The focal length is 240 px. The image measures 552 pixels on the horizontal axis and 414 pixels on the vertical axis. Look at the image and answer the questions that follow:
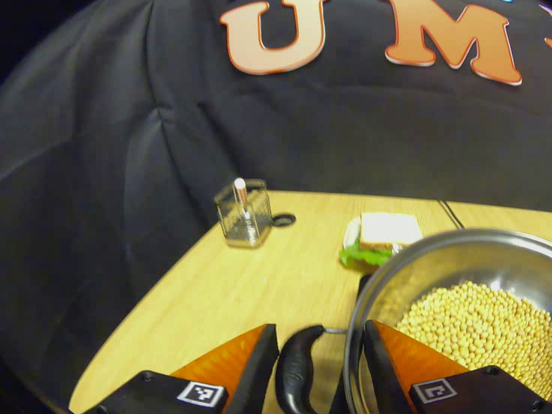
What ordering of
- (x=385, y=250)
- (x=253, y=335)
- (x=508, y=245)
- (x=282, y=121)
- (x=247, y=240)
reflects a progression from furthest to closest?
(x=282, y=121), (x=247, y=240), (x=385, y=250), (x=508, y=245), (x=253, y=335)

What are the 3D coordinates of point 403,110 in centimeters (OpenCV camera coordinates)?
(27.5, -25.2, 44.2)

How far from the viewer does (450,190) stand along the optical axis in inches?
19.60

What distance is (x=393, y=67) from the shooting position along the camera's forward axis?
393mm

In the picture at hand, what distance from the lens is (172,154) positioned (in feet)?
2.125

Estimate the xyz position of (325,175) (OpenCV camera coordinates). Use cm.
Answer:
(12.7, -9.6, 61.6)

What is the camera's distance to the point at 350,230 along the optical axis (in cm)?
42.1

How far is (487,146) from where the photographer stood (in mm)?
394

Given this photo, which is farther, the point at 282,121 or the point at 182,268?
the point at 282,121

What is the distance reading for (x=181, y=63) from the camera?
522mm

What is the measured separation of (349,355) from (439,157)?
0.551 metres

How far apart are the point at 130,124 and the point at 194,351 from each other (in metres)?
0.601

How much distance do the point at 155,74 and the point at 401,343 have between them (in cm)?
78.7

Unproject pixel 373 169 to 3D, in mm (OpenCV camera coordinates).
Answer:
(238, -110, 555)

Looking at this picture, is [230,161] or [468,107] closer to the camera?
[468,107]

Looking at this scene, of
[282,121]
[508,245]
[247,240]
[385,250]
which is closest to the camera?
[508,245]

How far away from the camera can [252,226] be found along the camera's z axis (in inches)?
16.57

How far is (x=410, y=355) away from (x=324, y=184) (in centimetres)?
57.6

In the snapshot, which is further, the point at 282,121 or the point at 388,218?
the point at 282,121

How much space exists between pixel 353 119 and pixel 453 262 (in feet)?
1.427

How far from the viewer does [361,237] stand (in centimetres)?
34.5

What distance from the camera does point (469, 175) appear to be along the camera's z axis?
1.495 feet

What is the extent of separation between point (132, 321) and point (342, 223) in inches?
17.08
